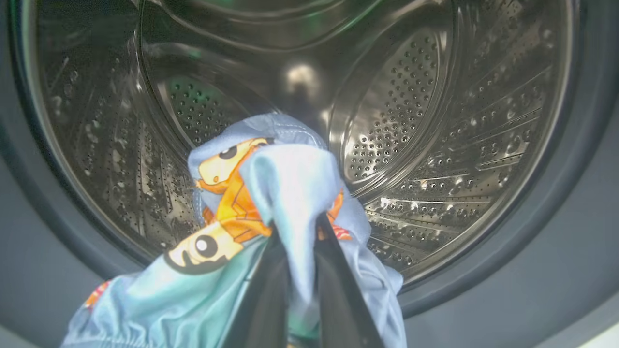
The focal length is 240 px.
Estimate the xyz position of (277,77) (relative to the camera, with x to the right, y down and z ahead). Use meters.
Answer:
(-0.049, -0.171, 0.376)

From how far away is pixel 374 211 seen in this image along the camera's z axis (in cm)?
46.1

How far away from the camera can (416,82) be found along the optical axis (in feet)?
1.32

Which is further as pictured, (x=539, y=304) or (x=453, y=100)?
(x=453, y=100)

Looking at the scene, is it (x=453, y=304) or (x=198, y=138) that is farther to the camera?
(x=198, y=138)

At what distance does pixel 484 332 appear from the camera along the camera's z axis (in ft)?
0.48

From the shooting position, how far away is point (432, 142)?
1.410 feet

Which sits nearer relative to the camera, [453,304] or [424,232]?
[453,304]

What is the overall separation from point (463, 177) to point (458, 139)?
69 mm

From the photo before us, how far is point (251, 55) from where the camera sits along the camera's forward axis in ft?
1.17

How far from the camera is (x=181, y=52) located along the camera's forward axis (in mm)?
355

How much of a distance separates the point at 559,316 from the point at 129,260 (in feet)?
0.92

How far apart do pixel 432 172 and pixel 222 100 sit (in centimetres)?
38.0

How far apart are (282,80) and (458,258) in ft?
1.11

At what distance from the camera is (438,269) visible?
7.49 inches

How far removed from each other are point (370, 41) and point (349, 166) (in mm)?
219

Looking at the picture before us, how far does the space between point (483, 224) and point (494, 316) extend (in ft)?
0.22

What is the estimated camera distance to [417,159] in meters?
0.45

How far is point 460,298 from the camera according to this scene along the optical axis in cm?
16.6

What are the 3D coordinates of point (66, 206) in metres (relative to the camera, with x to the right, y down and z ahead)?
(-0.158, 0.014, 0.149)

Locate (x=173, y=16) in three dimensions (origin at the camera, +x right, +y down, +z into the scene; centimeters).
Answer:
(-18.8, -23.6, 32.0)
